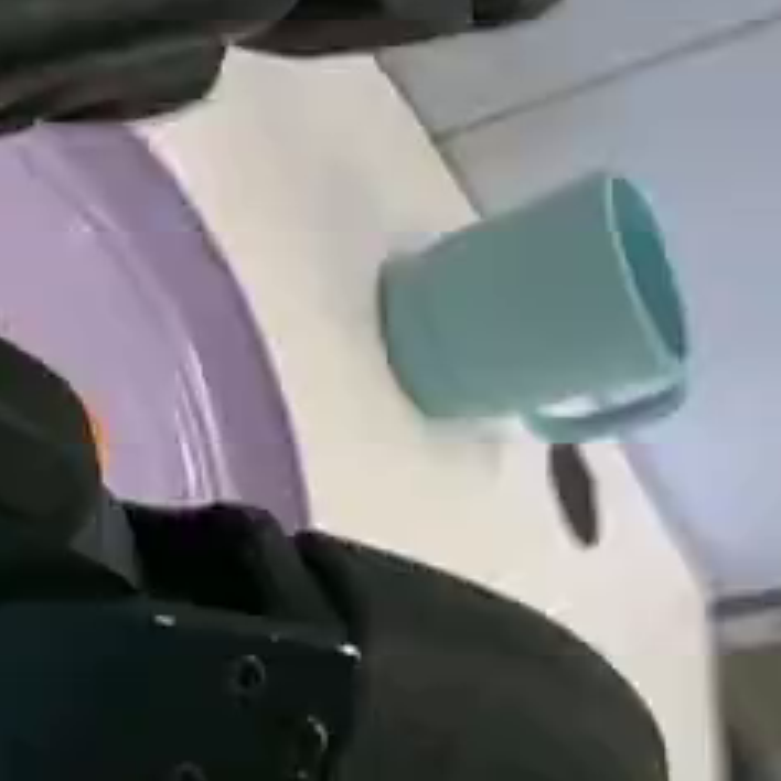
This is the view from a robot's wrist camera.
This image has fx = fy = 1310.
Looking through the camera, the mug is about 442 mm away.
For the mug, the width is 108 mm.
